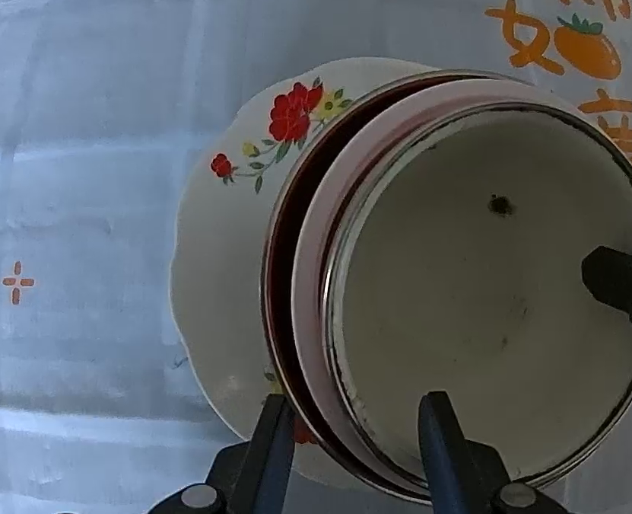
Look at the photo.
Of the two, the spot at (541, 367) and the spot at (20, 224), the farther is the spot at (20, 224).
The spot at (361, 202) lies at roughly 10.4 centimetres from the camera.
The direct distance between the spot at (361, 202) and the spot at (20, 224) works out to 20.1 centimetres.
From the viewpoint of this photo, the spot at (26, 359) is 20.1 centimetres away.
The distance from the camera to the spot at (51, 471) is 19.1 centimetres.
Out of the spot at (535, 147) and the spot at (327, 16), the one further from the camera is the spot at (327, 16).
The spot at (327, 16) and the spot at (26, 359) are 24.6 centimetres apart.
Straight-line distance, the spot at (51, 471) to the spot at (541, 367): 22.9 centimetres.
